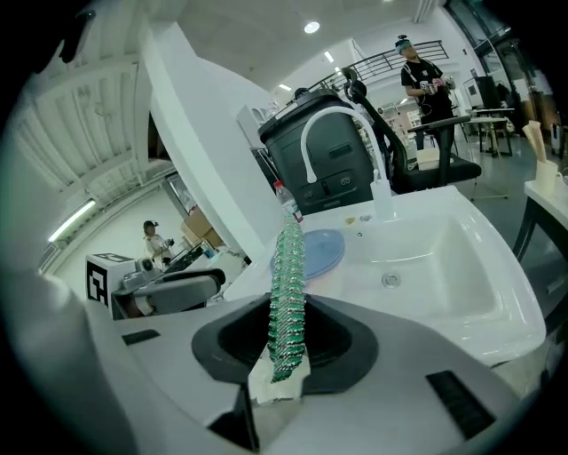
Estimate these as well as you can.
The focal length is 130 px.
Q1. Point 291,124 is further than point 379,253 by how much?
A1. 32.4cm

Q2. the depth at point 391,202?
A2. 33.9cm

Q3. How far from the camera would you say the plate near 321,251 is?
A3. 42.9cm

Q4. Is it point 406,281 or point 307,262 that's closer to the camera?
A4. Point 406,281

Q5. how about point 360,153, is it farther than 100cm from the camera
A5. No

